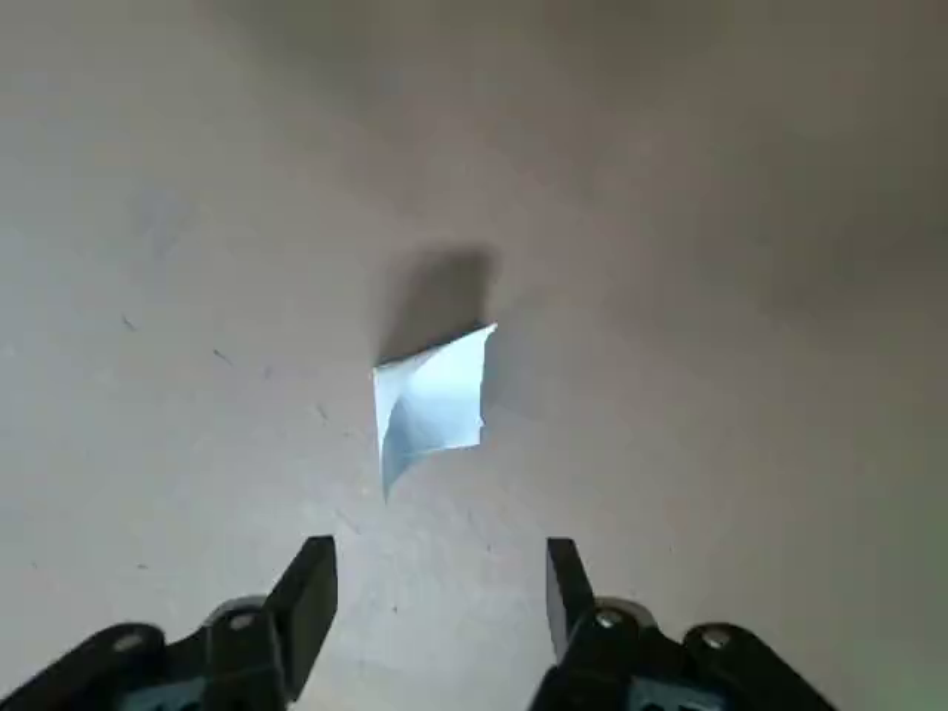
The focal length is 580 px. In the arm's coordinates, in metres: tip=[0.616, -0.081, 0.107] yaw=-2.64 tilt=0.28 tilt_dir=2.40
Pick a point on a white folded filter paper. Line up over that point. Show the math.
White folded filter paper: pixel (434, 402)
Going straight down, the gripper lands at: (435, 410)
Offset right in the image ≈ 0.000 m
Offset up in the image ≈ 0.004 m
Image right, in the arm's axes = (cos(yaw), sin(yaw)) = (cos(-2.64), sin(-2.64)) = (-0.877, -0.481)
Image up, in the arm's axes = (-sin(yaw), cos(yaw)) = (0.481, -0.877)
Move = offset right × image right + offset up × image up = 0.000 × (-0.877, -0.481) + 0.004 × (0.481, -0.877) = (0.002, -0.004) m
Goal = tip + move = (0.616, -0.081) + (0.002, -0.004) = (0.618, -0.085) m
Distance to move = √(0.002² + (-0.004)²) = 0.004 m
Lined up already (within 0.02 m)? 0.004 < 0.02, so yes
